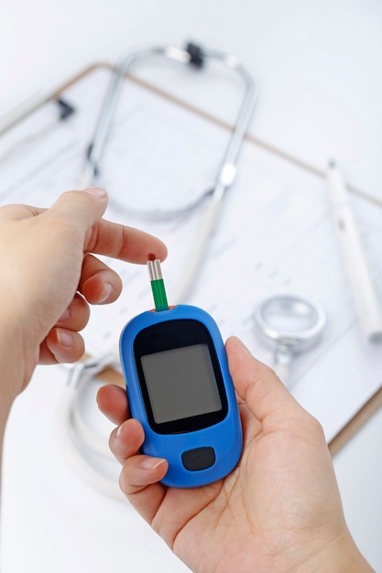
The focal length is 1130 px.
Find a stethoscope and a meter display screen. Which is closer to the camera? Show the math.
Stethoscope: pixel (207, 222), depth ≈ 70.9 cm
Meter display screen: pixel (180, 376), depth ≈ 55.4 cm
Compare the depths: 55.4 < 70.9
Closer to the camera: meter display screen
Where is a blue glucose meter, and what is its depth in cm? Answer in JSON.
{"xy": [182, 393], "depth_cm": 55.3}
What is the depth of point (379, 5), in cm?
89.8
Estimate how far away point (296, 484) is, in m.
0.53
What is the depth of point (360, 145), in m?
0.79
